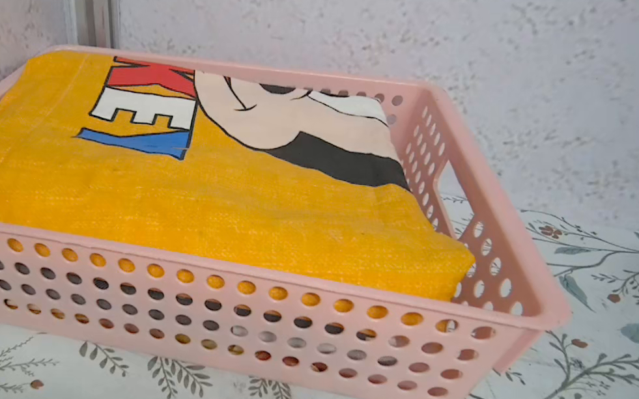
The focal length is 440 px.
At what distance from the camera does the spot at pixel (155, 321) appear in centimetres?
About 20.6 cm.

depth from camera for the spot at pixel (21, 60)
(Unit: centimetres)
That's 31.5 cm.

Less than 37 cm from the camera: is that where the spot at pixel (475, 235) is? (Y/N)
Y

